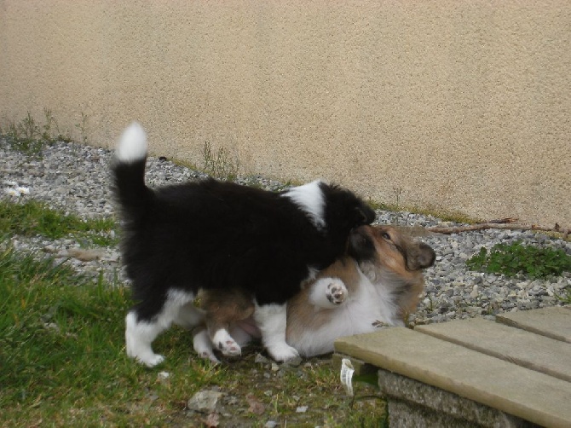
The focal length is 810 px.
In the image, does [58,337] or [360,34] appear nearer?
[58,337]

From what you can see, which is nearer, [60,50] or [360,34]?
[360,34]

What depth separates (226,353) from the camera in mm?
3721

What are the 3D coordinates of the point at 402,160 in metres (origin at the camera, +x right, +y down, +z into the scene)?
(1.00, -0.46, 6.96)

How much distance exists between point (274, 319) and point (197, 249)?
51 cm

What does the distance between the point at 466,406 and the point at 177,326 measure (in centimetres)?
191

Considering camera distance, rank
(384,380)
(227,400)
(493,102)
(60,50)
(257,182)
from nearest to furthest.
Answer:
(384,380) < (227,400) < (493,102) < (257,182) < (60,50)

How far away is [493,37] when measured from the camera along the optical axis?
6266mm

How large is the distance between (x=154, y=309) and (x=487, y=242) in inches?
125

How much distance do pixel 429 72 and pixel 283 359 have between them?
3656 millimetres

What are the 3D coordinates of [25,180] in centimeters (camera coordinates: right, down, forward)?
(-249, -32, 782)

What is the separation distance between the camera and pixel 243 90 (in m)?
8.20

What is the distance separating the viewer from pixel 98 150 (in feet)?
31.0

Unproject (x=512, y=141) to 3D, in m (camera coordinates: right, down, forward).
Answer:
(1.74, -0.55, 6.24)

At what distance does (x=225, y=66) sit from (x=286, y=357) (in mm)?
5068

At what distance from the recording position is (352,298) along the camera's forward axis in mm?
3977

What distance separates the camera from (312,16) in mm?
7496

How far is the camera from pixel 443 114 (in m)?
6.65

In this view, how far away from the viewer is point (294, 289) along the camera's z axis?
379 centimetres

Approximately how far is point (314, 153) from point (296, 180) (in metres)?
0.33

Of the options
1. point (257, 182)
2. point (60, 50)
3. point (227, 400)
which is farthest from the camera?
point (60, 50)

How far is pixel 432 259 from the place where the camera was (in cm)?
413
